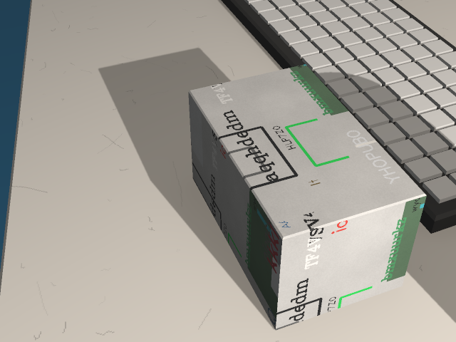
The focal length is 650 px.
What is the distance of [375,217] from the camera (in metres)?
0.298

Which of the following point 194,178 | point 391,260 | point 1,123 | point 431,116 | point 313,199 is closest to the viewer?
point 313,199

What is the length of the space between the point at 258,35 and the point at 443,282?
0.870 ft

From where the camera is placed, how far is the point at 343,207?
0.296 m

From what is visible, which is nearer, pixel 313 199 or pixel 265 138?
pixel 313 199

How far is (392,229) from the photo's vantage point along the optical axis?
30.9 centimetres

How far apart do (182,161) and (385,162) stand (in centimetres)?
15.0

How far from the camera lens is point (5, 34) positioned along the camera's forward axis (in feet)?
7.579

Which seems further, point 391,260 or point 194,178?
point 194,178

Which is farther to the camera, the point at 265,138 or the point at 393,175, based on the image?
the point at 265,138

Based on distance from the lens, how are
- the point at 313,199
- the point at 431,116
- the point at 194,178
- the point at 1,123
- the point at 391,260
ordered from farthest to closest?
the point at 1,123 → the point at 431,116 → the point at 194,178 → the point at 391,260 → the point at 313,199

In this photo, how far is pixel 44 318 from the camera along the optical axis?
33.3 cm

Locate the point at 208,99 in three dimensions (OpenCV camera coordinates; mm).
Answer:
(-11, -40, 361)

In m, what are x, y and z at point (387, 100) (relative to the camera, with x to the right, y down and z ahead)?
(0.110, -0.048, 0.447)

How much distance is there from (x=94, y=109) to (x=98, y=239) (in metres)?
0.129

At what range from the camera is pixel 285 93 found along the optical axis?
36.4 centimetres

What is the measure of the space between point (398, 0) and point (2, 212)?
1294 mm

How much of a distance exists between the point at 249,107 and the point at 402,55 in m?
0.190

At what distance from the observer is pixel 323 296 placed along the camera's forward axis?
1.060 ft

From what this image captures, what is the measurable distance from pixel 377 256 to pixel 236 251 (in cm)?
7.8

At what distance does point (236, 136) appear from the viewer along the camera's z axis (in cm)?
33.6

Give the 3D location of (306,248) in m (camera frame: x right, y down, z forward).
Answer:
(0.035, 0.035, 0.293)

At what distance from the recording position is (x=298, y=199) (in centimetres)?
30.0
